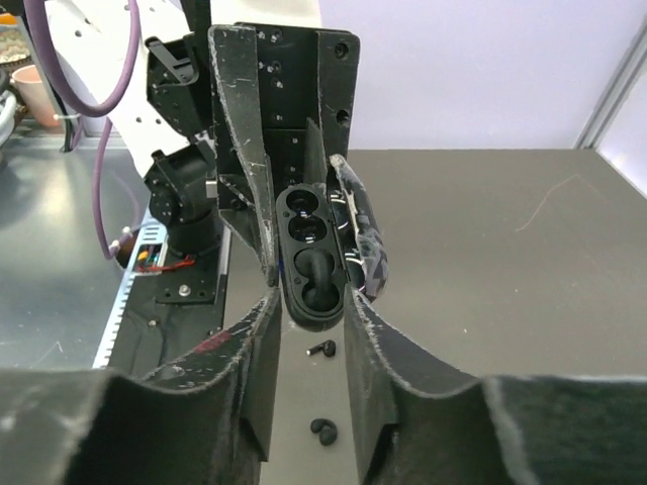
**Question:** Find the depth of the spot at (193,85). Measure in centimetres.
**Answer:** 29.8

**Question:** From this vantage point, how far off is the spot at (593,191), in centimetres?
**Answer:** 69.3

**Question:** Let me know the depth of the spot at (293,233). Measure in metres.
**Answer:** 0.166

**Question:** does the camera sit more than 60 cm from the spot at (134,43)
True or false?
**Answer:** False.

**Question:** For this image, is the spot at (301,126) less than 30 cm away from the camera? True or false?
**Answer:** True.

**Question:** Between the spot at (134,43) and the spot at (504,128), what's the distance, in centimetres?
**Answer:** 71.9

